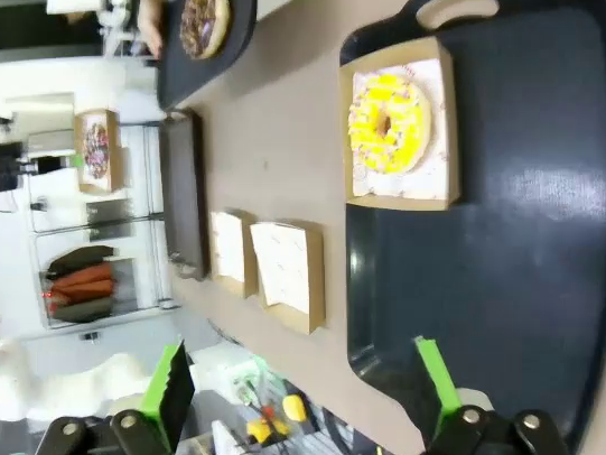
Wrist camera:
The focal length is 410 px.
Operator: For this image, determine the depth of pixel 36,289. (in millimetres)
Robot: 3628
Operator: How much distance lies between pixel 420,304 and pixel 408,421, point to point? (in millimetres)
Robot: 156
Operator: Along the viewing direction, how far away is pixel 408,421? (in millimetres)
Robot: 433
Operator: how far away is pixel 64,453 from the camera in this shot
(in millimetres)
Robot: 72
Operator: Can you tell me which is farther away, pixel 420,304 or pixel 505,92?
Robot: pixel 420,304
Operator: Assess if pixel 231,113 is at a larger distance from the camera than pixel 314,271. Answer yes or no.
Robot: Yes.
Operator: Not the pixel distance, the real one: how far is pixel 505,92 from pixel 231,113? (in millimetres)
Robot: 521
Operator: Please compute the straight-line distance between pixel 64,453 and pixel 36,289. (in millimetres)
Robot: 4548
